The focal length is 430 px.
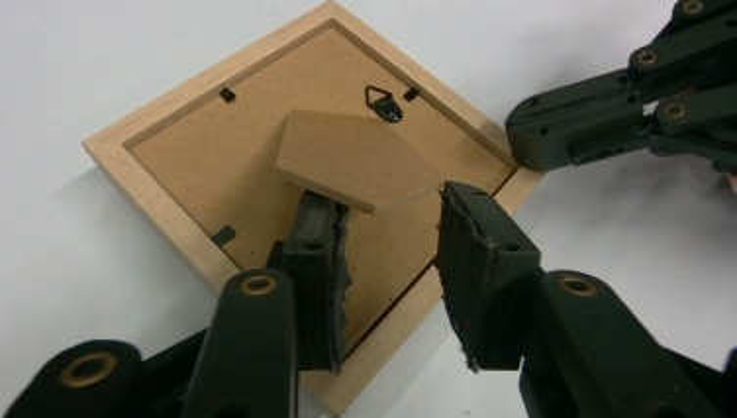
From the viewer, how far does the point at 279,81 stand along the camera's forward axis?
0.167m

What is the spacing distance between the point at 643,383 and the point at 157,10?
0.242 m

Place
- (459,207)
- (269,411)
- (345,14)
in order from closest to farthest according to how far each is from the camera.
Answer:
(269,411)
(459,207)
(345,14)

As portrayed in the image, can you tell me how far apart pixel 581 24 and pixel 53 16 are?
0.289 metres

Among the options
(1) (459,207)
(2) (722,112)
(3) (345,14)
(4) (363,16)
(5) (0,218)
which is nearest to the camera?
(1) (459,207)

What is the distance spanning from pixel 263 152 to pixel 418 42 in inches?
4.85

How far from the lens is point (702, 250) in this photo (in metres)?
0.200

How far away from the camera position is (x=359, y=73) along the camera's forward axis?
0.577 feet

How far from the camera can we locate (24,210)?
0.154 metres

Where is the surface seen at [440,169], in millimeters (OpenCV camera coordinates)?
(27, -15, 161)

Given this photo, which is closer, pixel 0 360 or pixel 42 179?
pixel 0 360

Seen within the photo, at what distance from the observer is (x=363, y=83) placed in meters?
0.174

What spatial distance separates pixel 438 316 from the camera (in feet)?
0.536

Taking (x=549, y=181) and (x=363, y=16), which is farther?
(x=363, y=16)

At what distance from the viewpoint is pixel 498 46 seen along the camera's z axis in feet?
0.785

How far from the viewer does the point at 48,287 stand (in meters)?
0.143

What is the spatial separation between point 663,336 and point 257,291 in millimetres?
178

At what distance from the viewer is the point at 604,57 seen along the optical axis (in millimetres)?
251

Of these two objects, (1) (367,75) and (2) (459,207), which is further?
(1) (367,75)

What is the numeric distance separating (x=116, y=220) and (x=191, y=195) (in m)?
0.043

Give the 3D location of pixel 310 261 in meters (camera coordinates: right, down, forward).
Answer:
(-0.010, 0.009, 0.076)

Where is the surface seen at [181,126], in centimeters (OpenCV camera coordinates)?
(-6.8, -3.0, 15.0)
